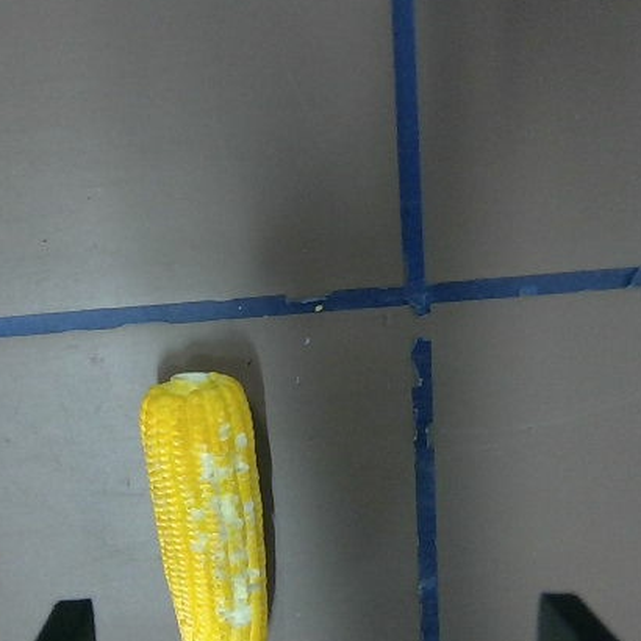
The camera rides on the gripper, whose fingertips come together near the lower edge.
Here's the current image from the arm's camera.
What's the approach distance from the fingertips to the corn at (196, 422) (centimetres)? Return JSON.

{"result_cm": 15.9}

how far sideways is the corn from the tool tip
(in centimetres) Return JSON. Positive means right.

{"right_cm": -3.9}

